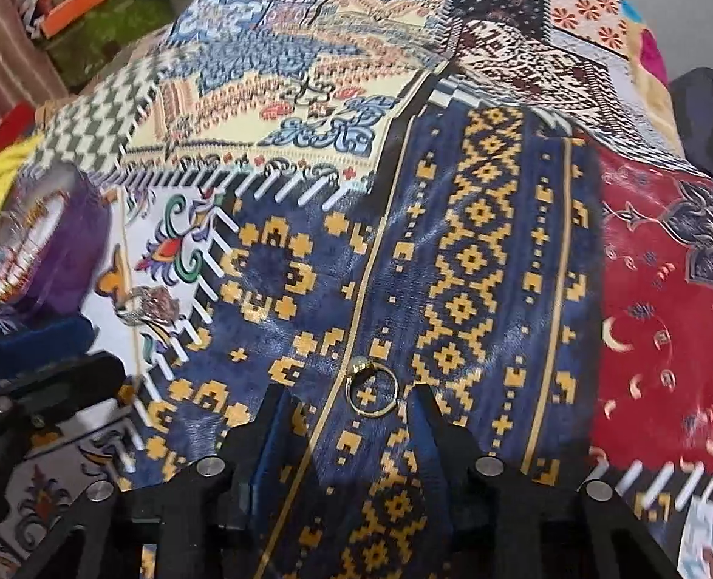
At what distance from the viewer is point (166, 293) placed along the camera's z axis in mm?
151

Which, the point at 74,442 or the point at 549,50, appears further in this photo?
the point at 549,50

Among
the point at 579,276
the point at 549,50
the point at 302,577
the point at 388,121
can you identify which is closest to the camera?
the point at 302,577

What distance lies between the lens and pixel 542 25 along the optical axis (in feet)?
1.207

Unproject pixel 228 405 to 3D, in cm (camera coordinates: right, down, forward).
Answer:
(-4.6, 4.1, 12.4)

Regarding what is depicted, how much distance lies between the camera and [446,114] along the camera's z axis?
14.7cm

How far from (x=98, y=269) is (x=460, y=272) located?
0.173 meters

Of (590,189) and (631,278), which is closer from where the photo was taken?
(631,278)

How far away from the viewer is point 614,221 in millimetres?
124

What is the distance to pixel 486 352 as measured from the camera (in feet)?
0.397

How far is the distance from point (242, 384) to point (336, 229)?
0.223 ft

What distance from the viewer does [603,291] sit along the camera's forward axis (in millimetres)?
114

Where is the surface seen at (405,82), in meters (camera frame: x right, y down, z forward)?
(0.027, -0.112, 0.179)

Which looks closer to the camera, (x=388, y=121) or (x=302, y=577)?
(x=302, y=577)

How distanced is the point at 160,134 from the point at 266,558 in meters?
0.216

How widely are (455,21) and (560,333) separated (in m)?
0.454

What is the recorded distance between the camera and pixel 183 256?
15.6 cm

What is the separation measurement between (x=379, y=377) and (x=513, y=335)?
0.161ft

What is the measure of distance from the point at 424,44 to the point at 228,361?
41.4 centimetres

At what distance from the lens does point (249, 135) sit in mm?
160

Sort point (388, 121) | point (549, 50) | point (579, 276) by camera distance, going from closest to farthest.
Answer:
point (579, 276)
point (388, 121)
point (549, 50)

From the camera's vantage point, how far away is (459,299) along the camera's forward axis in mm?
130

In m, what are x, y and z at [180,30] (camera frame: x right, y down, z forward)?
(-0.241, -0.367, 0.389)
